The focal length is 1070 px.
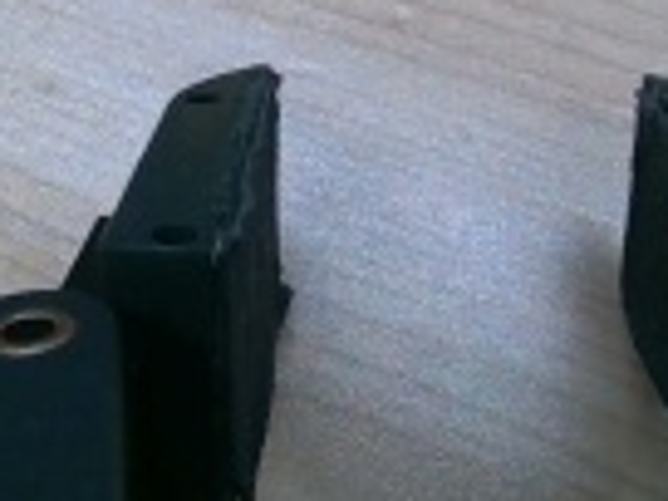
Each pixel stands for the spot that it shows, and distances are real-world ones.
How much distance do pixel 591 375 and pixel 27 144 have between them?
0.07m

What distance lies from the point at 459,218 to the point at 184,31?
0.129ft

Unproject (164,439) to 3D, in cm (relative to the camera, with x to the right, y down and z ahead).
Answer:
(-1.1, 1.3, 7.4)

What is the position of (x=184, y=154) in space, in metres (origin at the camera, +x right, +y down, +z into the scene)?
(-0.011, -0.007, 0.081)

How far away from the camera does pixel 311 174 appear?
0.382 ft

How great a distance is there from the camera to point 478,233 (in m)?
0.11

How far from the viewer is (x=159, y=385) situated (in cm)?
7.3

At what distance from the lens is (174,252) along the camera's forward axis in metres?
0.07

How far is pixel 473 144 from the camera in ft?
0.39

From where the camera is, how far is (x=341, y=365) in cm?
10.8

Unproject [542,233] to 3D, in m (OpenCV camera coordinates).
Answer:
(0.022, -0.002, 0.113)

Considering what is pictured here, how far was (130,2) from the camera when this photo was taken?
126mm

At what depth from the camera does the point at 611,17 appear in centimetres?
12.4

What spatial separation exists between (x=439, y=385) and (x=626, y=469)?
1.9cm

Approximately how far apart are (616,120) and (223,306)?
0.06m

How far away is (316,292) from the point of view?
111mm

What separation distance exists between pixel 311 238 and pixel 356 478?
0.03 metres
